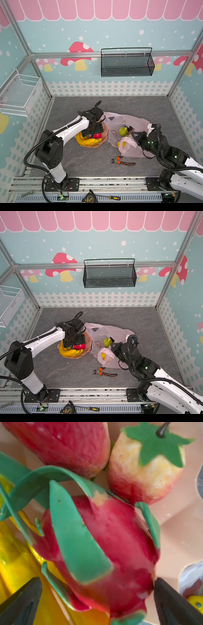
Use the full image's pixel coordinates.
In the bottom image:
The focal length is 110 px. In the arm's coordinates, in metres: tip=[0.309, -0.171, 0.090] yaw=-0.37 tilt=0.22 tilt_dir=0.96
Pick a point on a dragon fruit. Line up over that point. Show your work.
Dragon fruit: pixel (106, 545)
Spot straight below the gripper: (94, 585)
Offset right in the image ≈ 0.007 m
Offset up in the image ≈ 0.040 m
Image right, in the arm's axes = (cos(yaw), sin(yaw)) = (cos(-0.37), sin(-0.37)) = (0.932, -0.362)
Image up, in the arm's axes = (-sin(yaw), cos(yaw)) = (0.362, 0.932)
Move = offset right × image right + offset up × image up = 0.007 × (0.932, -0.362) + 0.040 × (0.362, 0.932) = (0.021, 0.035) m
Target = tip + move = (0.309, -0.171) + (0.021, 0.035) = (0.330, -0.136) m
Distance to move = √(0.021² + 0.035²) = 0.041 m
Lined up to begin with (within 0.02 m)? 0.041 ≥ 0.02, so no
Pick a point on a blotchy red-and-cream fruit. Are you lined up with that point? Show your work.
Blotchy red-and-cream fruit: pixel (142, 474)
Spot straight below the gripper: (94, 585)
Offset right in the image ≈ 0.032 m
Offset up in the image ≈ 0.081 m
Image right, in the arm's axes = (cos(yaw), sin(yaw)) = (cos(-0.37), sin(-0.37)) = (0.932, -0.362)
Image up, in the arm's axes = (-sin(yaw), cos(yaw)) = (0.362, 0.932)
Move = offset right × image right + offset up × image up = 0.032 × (0.932, -0.362) + 0.081 × (0.362, 0.932) = (0.059, 0.064) m
Target = tip + move = (0.309, -0.171) + (0.059, 0.064) = (0.368, -0.107) m
Distance to move = √(0.059² + 0.064²) = 0.087 m
Lined up (within 0.02 m)? 0.087 ≥ 0.02, so no
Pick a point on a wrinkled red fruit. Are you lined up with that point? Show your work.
Wrinkled red fruit: pixel (63, 445)
Spot straight below the gripper: (94, 585)
Offset right in the image ≈ -0.019 m
Offset up in the image ≈ 0.097 m
Image right, in the arm's axes = (cos(yaw), sin(yaw)) = (cos(-0.37), sin(-0.37)) = (0.932, -0.362)
Image up, in the arm's axes = (-sin(yaw), cos(yaw)) = (0.362, 0.932)
Move = offset right × image right + offset up × image up = -0.019 × (0.932, -0.362) + 0.097 × (0.362, 0.932) = (0.017, 0.097) m
Target = tip + move = (0.309, -0.171) + (0.017, 0.097) = (0.326, -0.074) m
Distance to move = √(0.017² + 0.097²) = 0.098 m
Lined up (within 0.02 m)? 0.098 ≥ 0.02, so no
